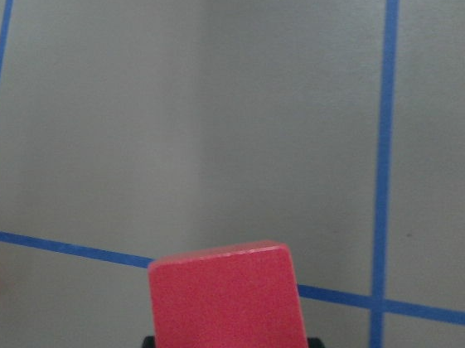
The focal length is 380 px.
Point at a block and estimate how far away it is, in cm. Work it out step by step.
Location: (230, 296)
Endpoints: (152, 307), (296, 292)
Apparent size = √((296 - 152)² + (307 - 292)²) = 145 px
Real size ≈ 5.2 cm
Depth = focal length · real size / apparent size = 380 · 5.2 / 145 = 13.6 cm
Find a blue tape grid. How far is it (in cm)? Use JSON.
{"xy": [375, 302], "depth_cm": 29.7}
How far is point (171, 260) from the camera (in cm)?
14.2
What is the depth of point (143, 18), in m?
0.385
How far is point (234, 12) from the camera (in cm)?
36.0
